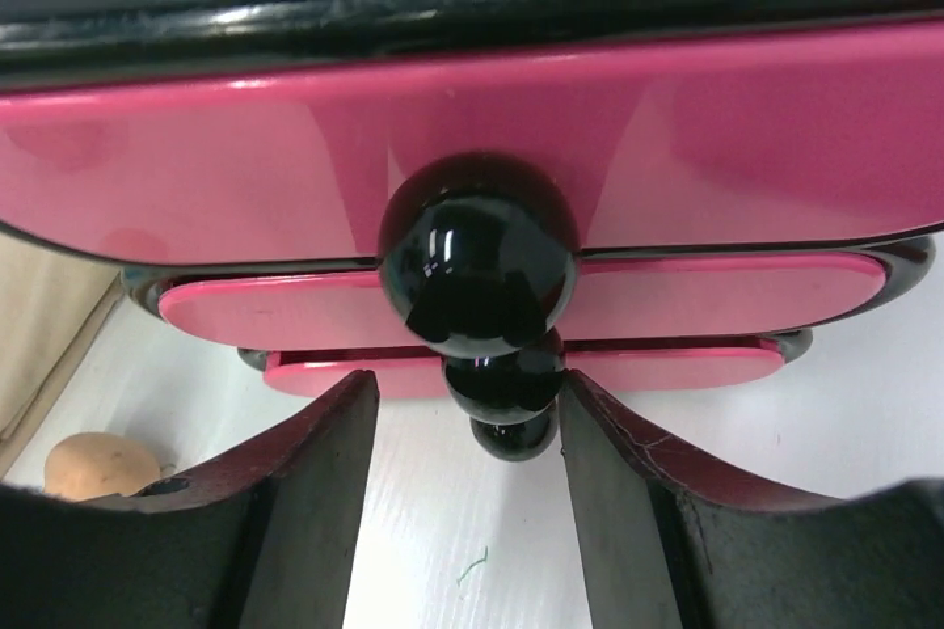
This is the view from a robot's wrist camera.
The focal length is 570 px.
1. Would it be wrong to say the part of the pink drawer at pixel (720, 295) is in the right half of the picture? Format: JSON
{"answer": "no"}
2. To centre the beige cloth at pixel (7, 295) in the shot, which way should the camera pan, left or right? Format: JSON
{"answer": "left"}
3. Hit the beige cloth at pixel (7, 295) from its left side, as seen in the image: would it move toward the picture's middle? Format: JSON
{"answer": "yes"}
